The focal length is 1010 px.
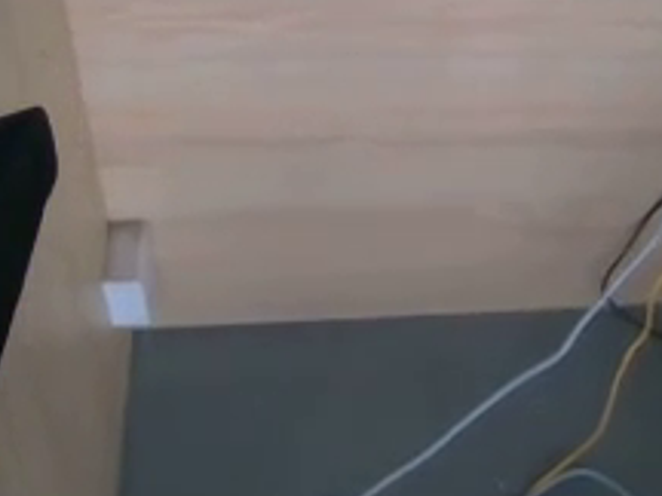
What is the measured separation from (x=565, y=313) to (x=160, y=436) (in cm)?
51.6

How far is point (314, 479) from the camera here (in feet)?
3.822

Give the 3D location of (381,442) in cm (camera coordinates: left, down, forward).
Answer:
(-5.9, 22.2, 119.1)

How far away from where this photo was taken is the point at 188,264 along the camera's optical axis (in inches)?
45.80

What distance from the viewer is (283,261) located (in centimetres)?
117.3

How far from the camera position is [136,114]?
0.979 meters

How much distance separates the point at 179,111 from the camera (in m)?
0.981

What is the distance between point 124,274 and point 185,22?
29.2 cm

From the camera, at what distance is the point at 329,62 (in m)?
0.950

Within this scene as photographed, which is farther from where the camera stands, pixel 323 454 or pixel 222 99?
pixel 323 454

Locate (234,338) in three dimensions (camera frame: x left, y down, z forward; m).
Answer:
(0.116, 0.109, 1.263)

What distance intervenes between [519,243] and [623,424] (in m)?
0.248

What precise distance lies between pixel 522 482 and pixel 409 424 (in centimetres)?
14.3

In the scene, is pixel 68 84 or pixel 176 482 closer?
pixel 68 84

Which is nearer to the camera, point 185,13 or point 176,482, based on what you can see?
point 185,13

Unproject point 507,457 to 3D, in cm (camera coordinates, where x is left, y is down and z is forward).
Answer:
(-20.2, 23.8, 118.0)

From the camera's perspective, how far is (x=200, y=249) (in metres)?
1.145

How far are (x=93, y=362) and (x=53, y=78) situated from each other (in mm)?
307

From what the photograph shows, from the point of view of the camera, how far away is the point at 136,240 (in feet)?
3.558

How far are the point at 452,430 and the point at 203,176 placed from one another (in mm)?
419

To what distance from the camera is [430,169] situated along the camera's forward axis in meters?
1.073
